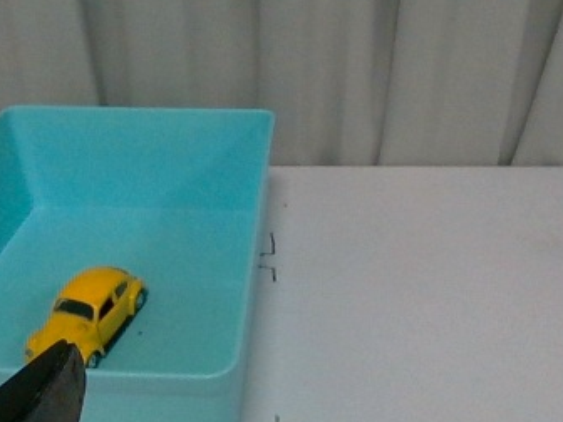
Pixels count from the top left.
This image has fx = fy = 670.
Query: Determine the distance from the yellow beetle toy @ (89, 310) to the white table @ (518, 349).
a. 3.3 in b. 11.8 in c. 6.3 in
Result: b
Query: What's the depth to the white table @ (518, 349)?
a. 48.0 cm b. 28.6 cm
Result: a
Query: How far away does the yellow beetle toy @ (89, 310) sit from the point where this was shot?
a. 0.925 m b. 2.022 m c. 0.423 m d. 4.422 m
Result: c
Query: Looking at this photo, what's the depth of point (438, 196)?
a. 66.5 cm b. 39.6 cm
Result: a
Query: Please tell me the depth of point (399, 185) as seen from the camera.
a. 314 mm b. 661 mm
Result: b
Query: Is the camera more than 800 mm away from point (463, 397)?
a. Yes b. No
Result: b
